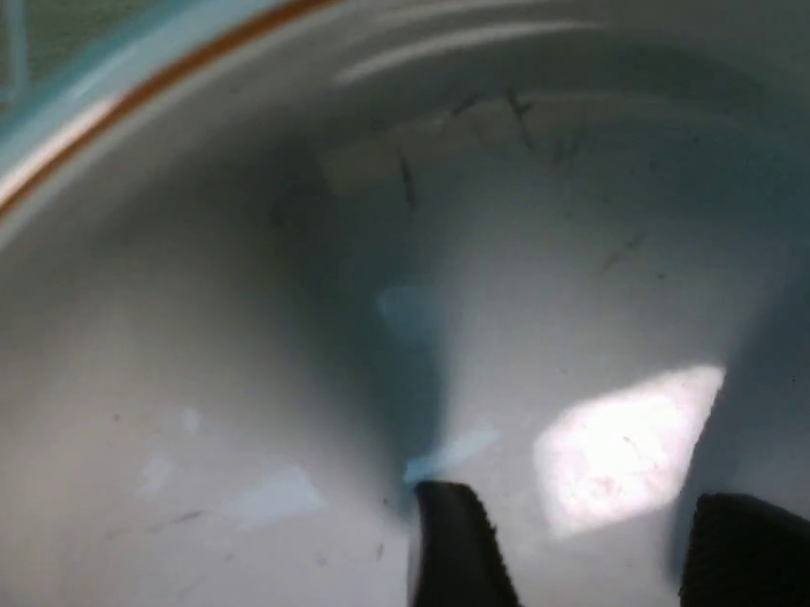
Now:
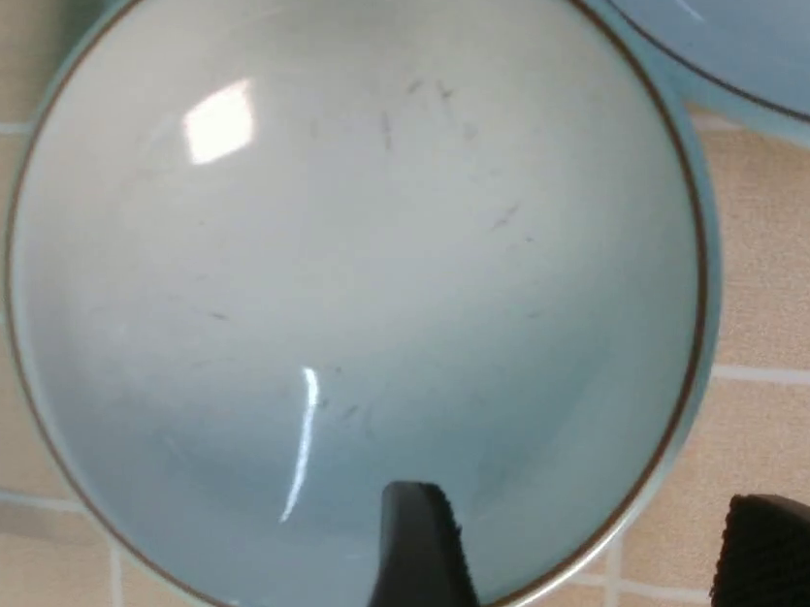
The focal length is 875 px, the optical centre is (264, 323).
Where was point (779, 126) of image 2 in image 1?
out of view
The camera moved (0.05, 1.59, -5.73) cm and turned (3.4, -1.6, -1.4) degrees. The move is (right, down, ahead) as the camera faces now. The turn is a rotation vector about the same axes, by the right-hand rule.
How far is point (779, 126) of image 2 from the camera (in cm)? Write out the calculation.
In image 1: out of view, so can't triangulate
Depth ≈ 14.9 cm
